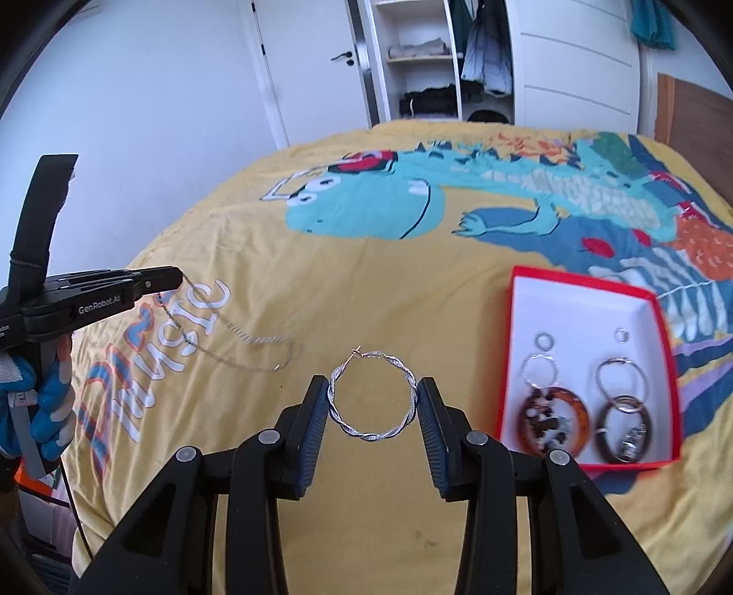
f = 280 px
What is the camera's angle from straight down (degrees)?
45

